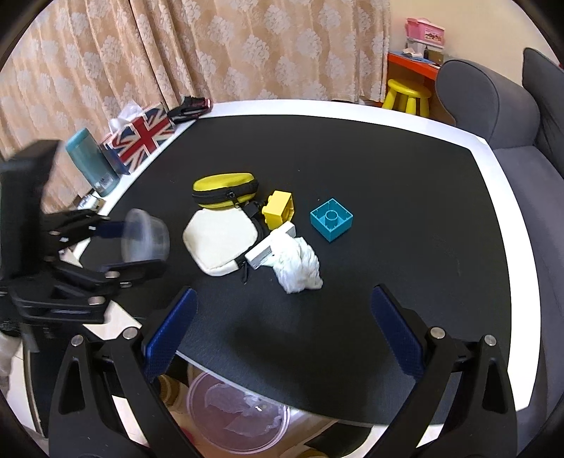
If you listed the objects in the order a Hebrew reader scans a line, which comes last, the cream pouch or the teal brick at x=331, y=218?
the cream pouch

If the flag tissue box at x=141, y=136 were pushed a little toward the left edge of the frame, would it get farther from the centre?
yes

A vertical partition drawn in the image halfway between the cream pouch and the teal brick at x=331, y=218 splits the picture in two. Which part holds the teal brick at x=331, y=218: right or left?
right

